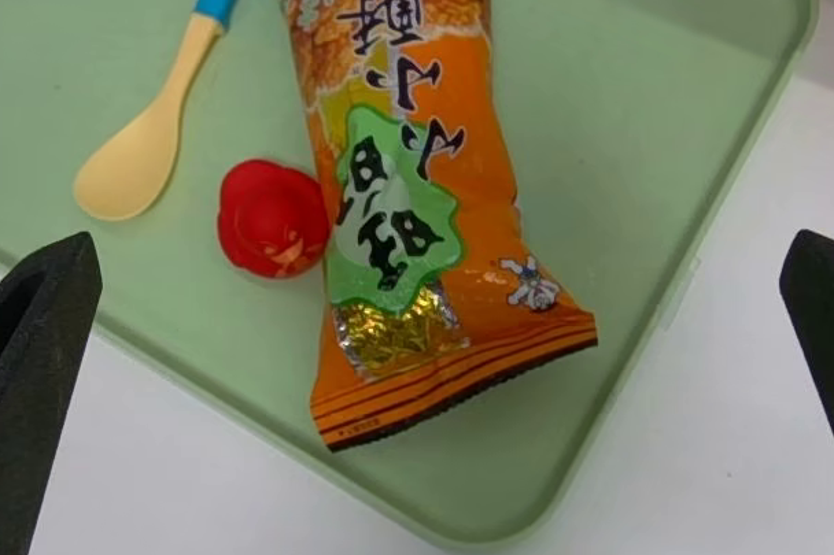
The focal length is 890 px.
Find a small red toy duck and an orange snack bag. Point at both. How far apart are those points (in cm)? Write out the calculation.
Small red toy duck: at (273, 218), depth ≈ 34.0 cm
Orange snack bag: at (421, 169), depth ≈ 31.3 cm
Gap across the image ≈ 5.7 cm
Depth gap = 34.0 - 31.3 = 2.7 cm
Distance = √(gap across the image² + depth gap²) = √(5.7² + 2.7²) = 6.3 cm
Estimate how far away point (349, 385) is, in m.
0.324
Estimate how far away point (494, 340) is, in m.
0.303
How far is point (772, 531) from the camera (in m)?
0.305
